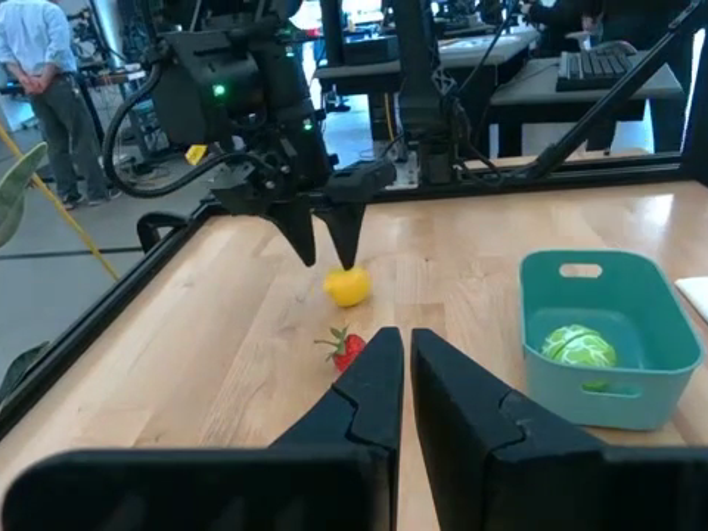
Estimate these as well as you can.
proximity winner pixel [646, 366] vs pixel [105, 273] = Pixel [646, 366].
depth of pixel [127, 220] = 321.9cm.
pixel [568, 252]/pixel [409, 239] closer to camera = Pixel [568, 252].
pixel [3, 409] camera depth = 37.9cm.
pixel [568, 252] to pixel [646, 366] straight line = 10.7cm.
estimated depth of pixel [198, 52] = 35.4cm.
